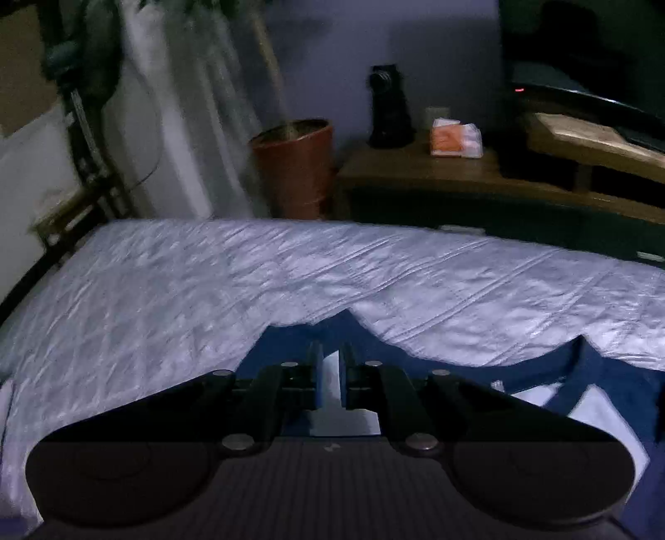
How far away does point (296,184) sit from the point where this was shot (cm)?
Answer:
66.4 cm.
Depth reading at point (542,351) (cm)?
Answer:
13.5 cm.
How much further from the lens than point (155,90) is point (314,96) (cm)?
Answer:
24.6 cm.
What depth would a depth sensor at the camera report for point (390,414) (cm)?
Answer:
6.3 cm.
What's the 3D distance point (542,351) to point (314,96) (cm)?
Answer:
97.9 cm.
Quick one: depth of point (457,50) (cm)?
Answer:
63.2 cm.
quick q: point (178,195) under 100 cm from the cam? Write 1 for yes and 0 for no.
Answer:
1
